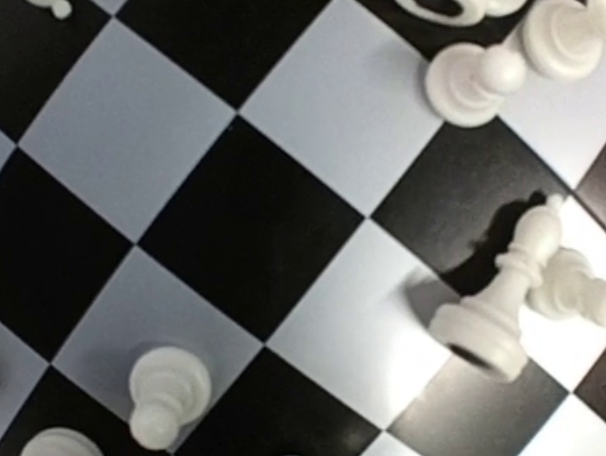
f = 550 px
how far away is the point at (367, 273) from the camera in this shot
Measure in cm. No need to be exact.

11 cm

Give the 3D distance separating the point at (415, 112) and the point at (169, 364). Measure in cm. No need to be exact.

7 cm

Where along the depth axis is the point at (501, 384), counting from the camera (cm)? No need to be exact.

11 cm

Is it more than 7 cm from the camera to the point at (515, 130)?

yep

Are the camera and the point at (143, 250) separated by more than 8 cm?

yep

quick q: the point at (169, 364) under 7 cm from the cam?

nope

